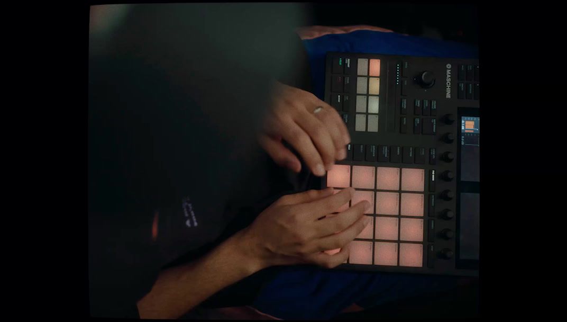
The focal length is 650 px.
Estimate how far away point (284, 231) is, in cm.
91.1
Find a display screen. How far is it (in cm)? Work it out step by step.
Position in the image: (469, 226)
Edges: (468, 259), (471, 193)
Apparent span = √((471 - 468)² + (259 - 193)²) = 66 px
True span ≈ 9.4 cm
Depth = focal length · true span / apparent span = 650 · 9.4 / 66 = 92.6 cm
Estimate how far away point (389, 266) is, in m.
0.905
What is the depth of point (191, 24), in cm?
95.4
